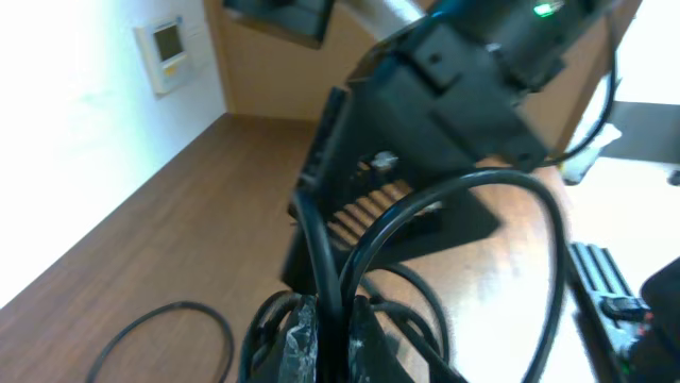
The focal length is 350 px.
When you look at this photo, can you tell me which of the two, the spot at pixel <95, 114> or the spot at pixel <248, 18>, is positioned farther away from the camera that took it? the spot at pixel <95, 114>
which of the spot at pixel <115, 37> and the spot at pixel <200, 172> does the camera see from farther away the spot at pixel <200, 172>
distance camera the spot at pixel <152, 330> roughly 42.3 cm
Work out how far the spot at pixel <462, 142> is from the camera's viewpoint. roughly 11.1 cm
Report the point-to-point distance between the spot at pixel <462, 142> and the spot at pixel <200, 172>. roughly 67.5 cm
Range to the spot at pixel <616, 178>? roughly 212.4 cm
